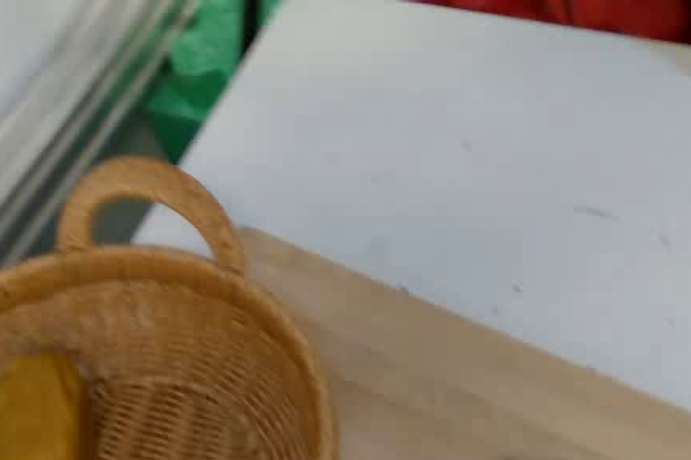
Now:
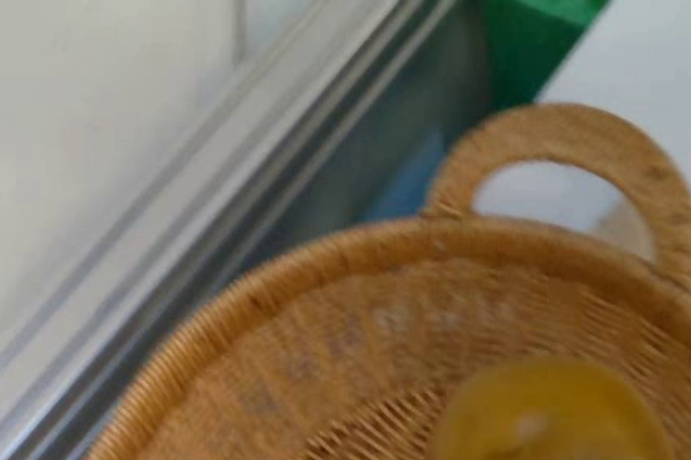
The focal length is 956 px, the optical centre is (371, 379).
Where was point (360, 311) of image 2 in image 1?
[34, 334]
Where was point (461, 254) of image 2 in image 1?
[96, 278]
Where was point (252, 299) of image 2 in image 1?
out of view
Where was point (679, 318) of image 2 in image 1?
[240, 294]
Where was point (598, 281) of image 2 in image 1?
[191, 281]
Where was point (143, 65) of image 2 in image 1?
out of view
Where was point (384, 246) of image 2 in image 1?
[36, 280]
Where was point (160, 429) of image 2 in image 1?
out of view
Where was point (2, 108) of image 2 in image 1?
out of view
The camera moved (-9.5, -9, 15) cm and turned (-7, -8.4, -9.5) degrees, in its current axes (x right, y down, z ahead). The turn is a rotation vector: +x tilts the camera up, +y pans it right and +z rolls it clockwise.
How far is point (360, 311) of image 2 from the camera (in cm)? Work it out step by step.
Match in image 1: (34, 334)
Lens distortion: small
Corrected for the turn = (34, 334) rotated by (7, 8.4, 9.5) degrees = (201, 177)
Shift in x = 201 - 360 = -159 px
Pixels from centre = 201 - 371 = -170 px
Depth = (focal length * move right - pixels from centre * move ahead) / shift = (956 * (-9.5) - (-170) * 15) / (-159) = (-9082 - (-2550)) / (-159) = -6532 / (-159) = 41.1 cm
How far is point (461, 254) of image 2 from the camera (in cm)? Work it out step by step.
Match in image 1: (96, 278)
Lens distortion: small
Corrected for the turn = (96, 278) rotated by (7, 8.4, 9.5) degrees = (267, 130)
Shift in x = 267 - 461 = -194 px
Pixels from centre = 267 - 371 = -104 px
Depth = (focal length * move right - pixels from centre * move ahead) / shift = (956 * (-9.5) - (-104) * 15) / (-194) = (-9082 - (-1560)) / (-194) = -7522 / (-194) = 38.8 cm
